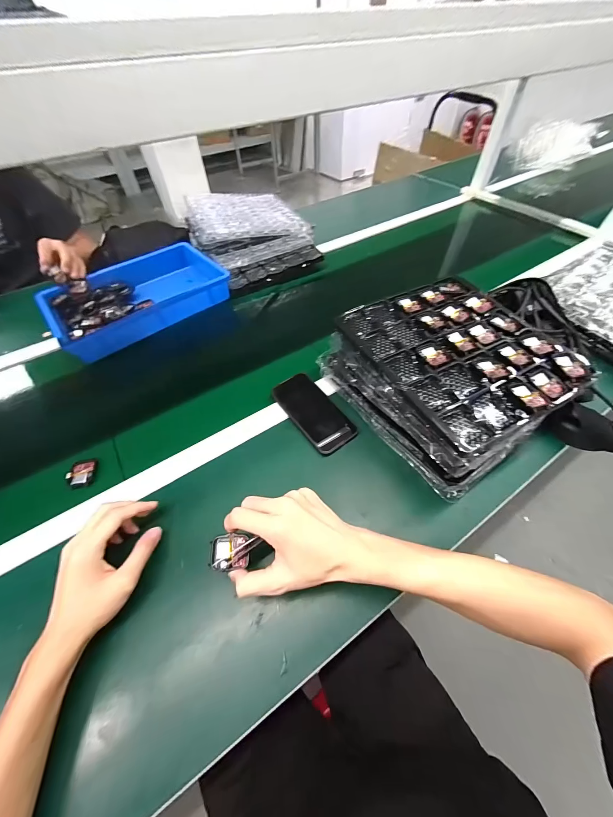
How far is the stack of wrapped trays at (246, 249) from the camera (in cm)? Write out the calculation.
Endpoints: (190, 242), (314, 242)
Physical size ≈ 34.1 cm
Apparent size = 314 − 190 = 124 px
Focal length ≈ 290 px
Distance = focal length × physical size ÷ apparent size = 290 × 34.1 ÷ 124 = 79.8 cm
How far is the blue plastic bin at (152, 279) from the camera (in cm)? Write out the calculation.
Endpoints: (50, 332), (227, 271)
Physical size ≈ 44.5 cm
Apparent size = √((227 − 50)² + (332 − 271)²) = 187 px
Distance = focal length × physical size ÷ apparent size = 290 × 44.5 ÷ 187 = 69.0 cm
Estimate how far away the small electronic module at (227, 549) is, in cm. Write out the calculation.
Endpoints: (228, 533), (228, 571)
Physical size ≈ 4.4 cm
Apparent size = 571 − 533 = 38 px
Distance = focal length × physical size ÷ apparent size = 290 × 4.4 ÷ 38 = 33.6 cm
